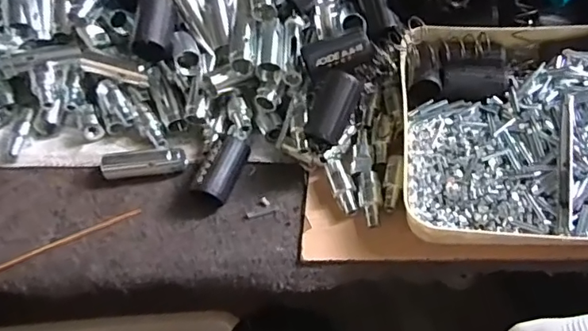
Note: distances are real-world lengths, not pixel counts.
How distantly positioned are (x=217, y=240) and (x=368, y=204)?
138 mm

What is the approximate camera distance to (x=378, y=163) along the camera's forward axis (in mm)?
474

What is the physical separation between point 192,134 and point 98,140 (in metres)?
0.089

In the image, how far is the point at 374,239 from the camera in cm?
45.1

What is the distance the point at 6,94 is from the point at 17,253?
0.583ft

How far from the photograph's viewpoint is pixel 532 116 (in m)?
0.433

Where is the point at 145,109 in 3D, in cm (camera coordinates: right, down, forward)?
(-13.8, -5.4, 56.3)

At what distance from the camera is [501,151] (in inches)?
16.94

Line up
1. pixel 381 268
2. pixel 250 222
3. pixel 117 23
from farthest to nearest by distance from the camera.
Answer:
pixel 117 23
pixel 250 222
pixel 381 268

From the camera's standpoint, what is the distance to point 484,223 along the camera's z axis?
0.399 m

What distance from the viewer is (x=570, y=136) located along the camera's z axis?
1.322ft

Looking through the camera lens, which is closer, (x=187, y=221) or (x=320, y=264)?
(x=320, y=264)

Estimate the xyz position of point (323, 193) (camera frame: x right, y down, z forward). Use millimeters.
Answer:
(30, 26, 489)

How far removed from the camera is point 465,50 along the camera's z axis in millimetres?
480

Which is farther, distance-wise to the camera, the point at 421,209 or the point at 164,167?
the point at 164,167

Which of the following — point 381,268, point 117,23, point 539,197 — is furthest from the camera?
point 117,23

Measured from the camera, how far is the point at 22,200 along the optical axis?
55.0 centimetres

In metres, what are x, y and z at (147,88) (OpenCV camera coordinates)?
(-0.137, -0.075, 0.569)

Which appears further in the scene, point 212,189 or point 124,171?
point 124,171

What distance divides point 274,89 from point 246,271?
17.1 cm

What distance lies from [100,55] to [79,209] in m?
0.157

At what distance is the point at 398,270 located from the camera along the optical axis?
0.444m

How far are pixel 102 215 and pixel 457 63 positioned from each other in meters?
0.357
